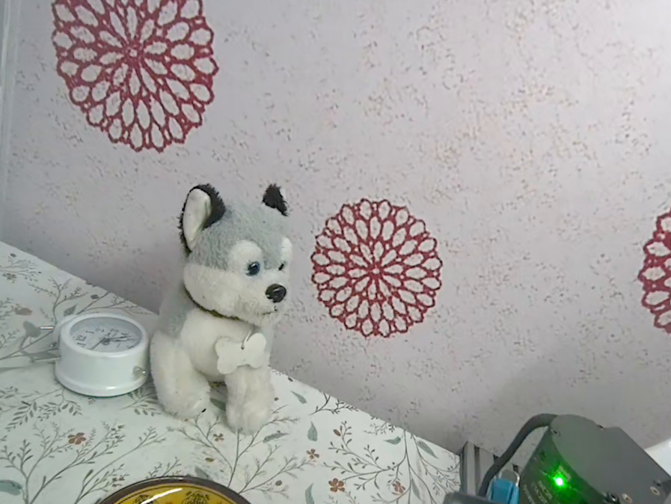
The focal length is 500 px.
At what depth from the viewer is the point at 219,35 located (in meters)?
0.65

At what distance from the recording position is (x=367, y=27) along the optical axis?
599mm

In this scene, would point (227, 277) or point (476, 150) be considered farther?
point (476, 150)

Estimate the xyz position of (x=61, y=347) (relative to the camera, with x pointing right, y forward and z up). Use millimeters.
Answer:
(-272, 539, -94)

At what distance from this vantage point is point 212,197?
49.6cm

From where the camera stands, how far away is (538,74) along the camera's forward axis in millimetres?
555

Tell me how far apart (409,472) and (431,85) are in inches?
16.86

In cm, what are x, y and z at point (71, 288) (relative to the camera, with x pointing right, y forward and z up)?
(-34.0, 70.7, -5.0)

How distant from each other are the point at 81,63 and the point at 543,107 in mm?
572

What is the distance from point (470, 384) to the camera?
2.142ft

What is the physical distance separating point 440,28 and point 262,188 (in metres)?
0.28

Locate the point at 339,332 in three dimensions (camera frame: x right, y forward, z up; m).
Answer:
(0.007, 0.691, -0.105)

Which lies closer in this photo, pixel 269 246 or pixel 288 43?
pixel 269 246

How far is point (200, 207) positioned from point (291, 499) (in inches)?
11.12

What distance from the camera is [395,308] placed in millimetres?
659

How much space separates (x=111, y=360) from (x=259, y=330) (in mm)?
148

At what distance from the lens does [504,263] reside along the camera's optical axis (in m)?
0.61

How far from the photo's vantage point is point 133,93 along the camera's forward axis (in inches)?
27.72

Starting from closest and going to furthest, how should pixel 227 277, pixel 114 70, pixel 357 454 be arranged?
1. pixel 227 277
2. pixel 357 454
3. pixel 114 70

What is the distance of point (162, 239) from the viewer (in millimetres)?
737

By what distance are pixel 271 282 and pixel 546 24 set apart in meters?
0.39

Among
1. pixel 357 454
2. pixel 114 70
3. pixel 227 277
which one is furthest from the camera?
pixel 114 70

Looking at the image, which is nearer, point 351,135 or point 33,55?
point 351,135
